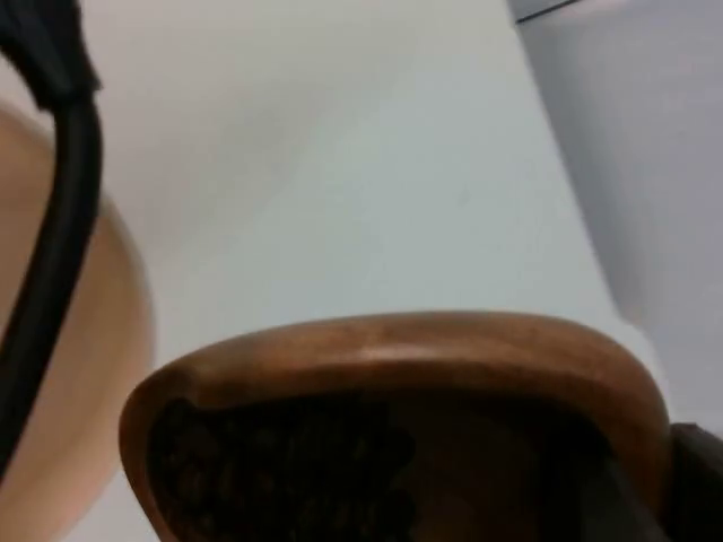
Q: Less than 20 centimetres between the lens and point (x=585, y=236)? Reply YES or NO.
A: NO
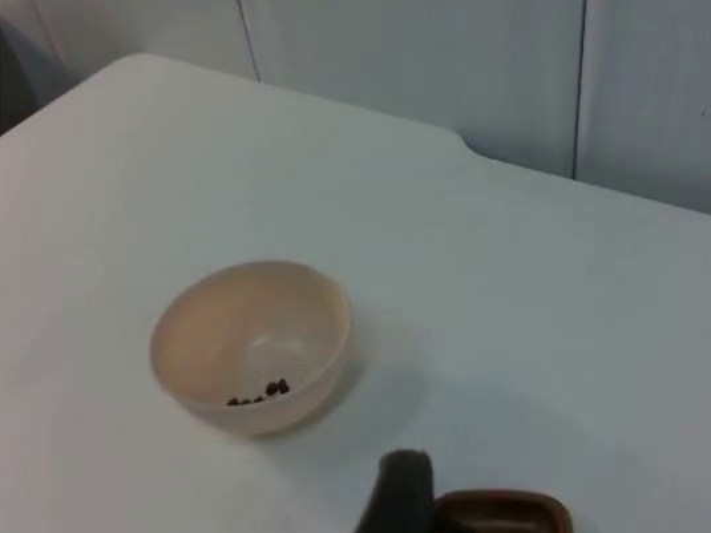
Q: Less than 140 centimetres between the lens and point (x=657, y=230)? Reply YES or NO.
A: YES
